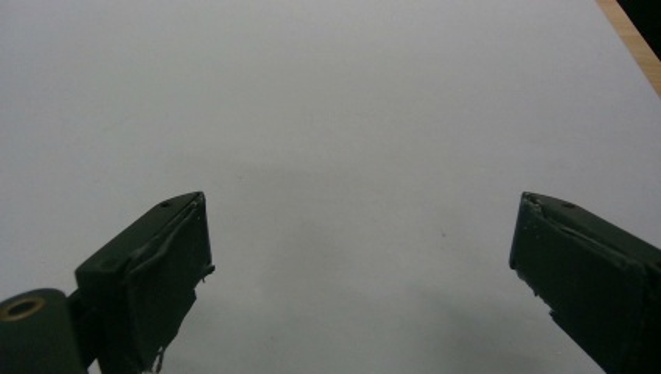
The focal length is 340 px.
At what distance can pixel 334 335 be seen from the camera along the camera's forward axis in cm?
10.9

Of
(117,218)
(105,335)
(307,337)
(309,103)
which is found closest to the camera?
(105,335)

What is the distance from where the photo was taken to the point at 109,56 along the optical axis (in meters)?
0.22

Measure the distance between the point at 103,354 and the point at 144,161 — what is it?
0.12 metres

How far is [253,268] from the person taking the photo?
124mm

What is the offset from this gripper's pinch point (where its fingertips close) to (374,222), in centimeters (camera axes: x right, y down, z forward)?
(1.0, 0.6, 2.5)

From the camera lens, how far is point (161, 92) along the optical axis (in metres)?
0.19

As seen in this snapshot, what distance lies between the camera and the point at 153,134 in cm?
17.0

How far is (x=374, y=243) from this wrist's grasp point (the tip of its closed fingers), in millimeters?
25

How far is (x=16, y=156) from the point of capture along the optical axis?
0.16 metres

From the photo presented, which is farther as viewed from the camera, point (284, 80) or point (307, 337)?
point (284, 80)

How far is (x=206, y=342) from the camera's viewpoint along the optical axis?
0.353ft

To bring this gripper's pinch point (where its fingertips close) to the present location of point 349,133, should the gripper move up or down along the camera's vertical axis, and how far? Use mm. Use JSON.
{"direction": "up", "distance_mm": 36}

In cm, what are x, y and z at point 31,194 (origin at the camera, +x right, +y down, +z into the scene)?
(-13.0, 0.3, 14.6)

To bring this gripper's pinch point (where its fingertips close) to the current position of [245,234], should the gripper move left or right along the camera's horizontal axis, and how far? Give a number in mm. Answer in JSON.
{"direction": "left", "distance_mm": 42}

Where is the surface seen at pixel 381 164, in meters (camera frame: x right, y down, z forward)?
(0.024, -0.011, 0.158)

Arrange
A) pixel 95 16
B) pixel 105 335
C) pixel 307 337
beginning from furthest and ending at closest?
pixel 95 16
pixel 307 337
pixel 105 335

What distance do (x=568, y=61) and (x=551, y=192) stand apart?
120 millimetres

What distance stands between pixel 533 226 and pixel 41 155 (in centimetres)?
20.7

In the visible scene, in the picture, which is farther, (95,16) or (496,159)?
(95,16)

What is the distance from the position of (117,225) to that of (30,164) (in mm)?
65

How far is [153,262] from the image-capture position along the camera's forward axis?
65mm

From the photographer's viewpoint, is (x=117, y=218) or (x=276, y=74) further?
(x=276, y=74)

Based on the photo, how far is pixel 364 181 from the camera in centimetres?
15.1

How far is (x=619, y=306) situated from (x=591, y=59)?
0.717 ft

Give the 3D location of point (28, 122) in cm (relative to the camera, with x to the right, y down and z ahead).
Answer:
(-16.0, -3.5, 17.9)

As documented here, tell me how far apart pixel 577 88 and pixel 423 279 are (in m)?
0.16
